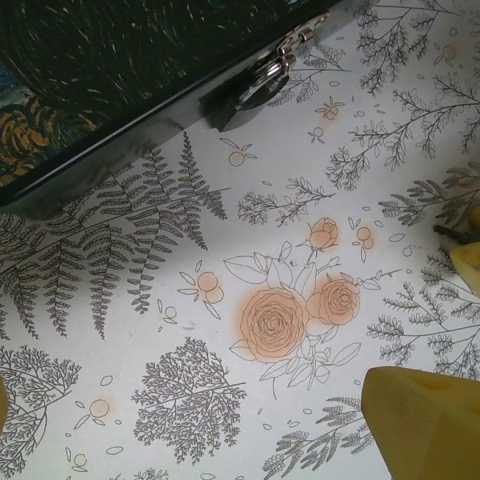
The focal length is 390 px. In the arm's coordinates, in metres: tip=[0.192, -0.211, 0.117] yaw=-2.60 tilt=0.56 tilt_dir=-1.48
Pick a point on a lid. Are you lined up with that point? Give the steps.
Lid: pixel (11, 87)
Spot straight below the gripper: (142, 319)
Offset right in the image ≈ -0.045 m
Offset up in the image ≈ 0.076 m
Image right, in the arm's axes = (cos(yaw), sin(yaw)) = (cos(-2.60), sin(-2.60)) = (-0.857, -0.516)
Image up, in the arm's axes = (-sin(yaw), cos(yaw)) = (0.516, -0.857)
Move = offset right × image right + offset up × image up = -0.045 × (-0.857, -0.516) + 0.076 × (0.516, -0.857) = (0.078, -0.042) m
Target = tip + move = (0.192, -0.211) + (0.078, -0.042) = (0.270, -0.253) m
Length of the move = √(0.078² + (-0.042)²) = 0.089 m
Lined up (within 0.02 m)? 0.089 ≥ 0.02, so no
